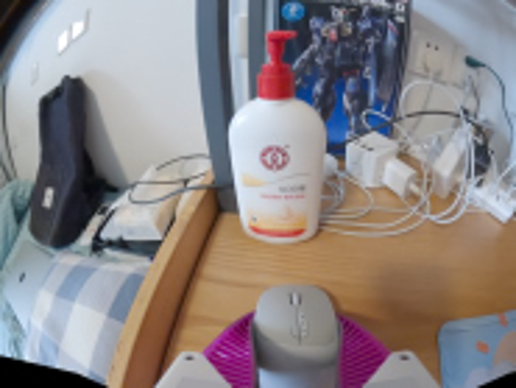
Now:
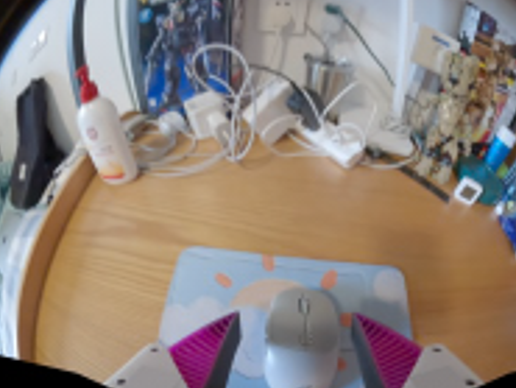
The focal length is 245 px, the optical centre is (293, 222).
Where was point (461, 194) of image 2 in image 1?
out of view
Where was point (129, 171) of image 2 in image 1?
[311, 226]
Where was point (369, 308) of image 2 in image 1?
out of view
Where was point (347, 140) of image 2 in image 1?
[506, 198]
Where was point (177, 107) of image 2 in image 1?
hidden
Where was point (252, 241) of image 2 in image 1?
[485, 304]
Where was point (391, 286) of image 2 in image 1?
out of view
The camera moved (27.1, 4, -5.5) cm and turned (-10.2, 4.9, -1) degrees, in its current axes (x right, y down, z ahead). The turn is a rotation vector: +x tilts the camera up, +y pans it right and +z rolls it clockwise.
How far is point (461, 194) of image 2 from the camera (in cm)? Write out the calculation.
In image 1: out of view, so can't triangulate
Depth by eye ≈ 39.0 cm
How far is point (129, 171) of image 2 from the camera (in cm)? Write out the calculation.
In image 1: (311, 226)
Lens distortion: too large to triangulate
Depth by eye ≈ 33.3 cm
